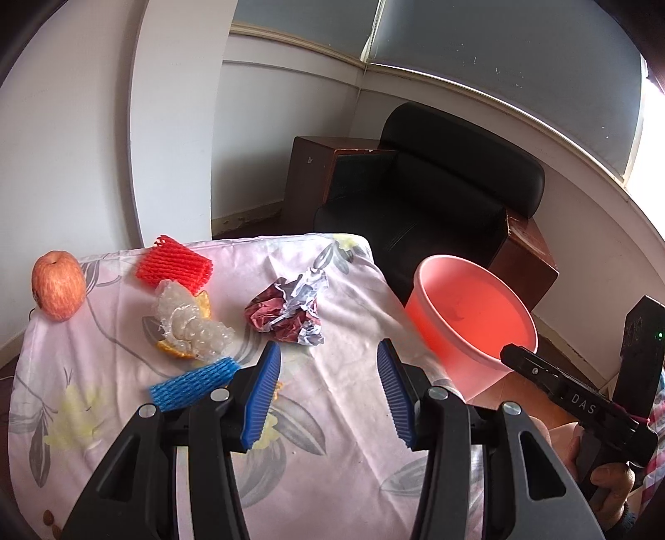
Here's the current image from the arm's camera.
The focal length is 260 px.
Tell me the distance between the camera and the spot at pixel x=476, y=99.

0.860 meters

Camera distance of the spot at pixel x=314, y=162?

0.771 meters

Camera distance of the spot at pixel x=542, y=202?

0.890 meters

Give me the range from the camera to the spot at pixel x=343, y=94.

1.203 meters

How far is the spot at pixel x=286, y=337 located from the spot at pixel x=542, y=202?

1.336 meters

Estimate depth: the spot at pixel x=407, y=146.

1.035 meters

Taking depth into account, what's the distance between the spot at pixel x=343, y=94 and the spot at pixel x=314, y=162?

0.833 meters

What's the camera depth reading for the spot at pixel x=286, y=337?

0.238 meters

